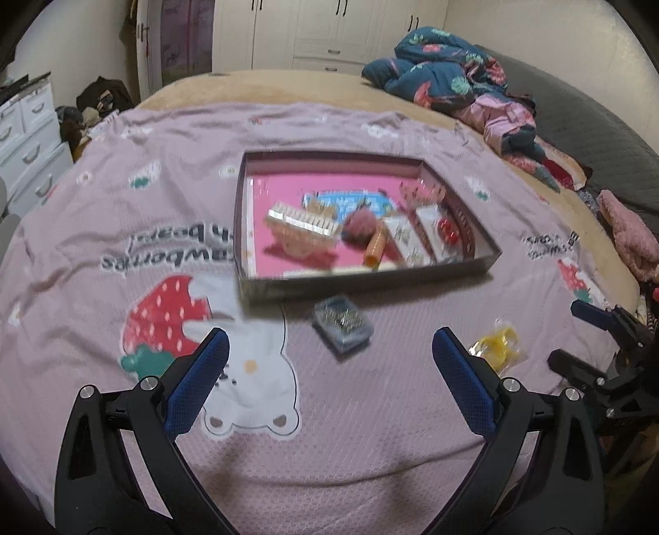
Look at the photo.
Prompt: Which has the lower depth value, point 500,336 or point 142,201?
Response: point 500,336

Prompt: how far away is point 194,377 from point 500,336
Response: about 0.264 m

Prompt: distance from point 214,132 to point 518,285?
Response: about 0.576 m

